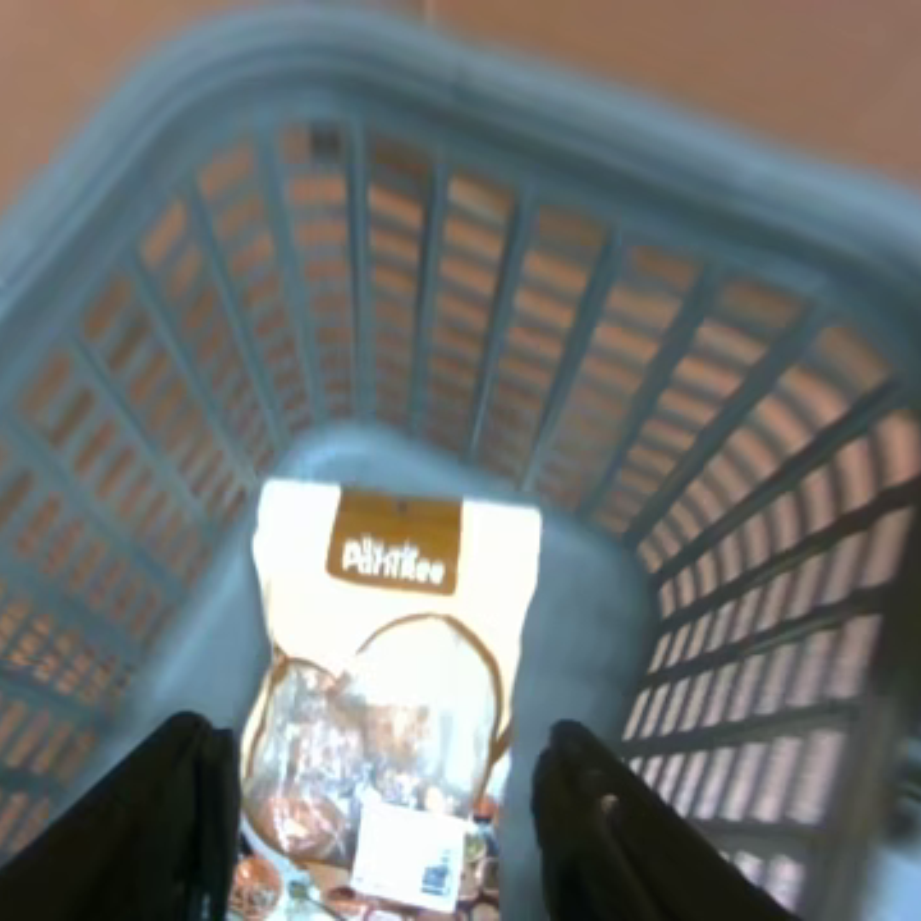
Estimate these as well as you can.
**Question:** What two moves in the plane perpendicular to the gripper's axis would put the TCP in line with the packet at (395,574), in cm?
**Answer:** right 0.9, down 18.2

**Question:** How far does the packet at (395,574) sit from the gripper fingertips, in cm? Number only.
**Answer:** 36.0

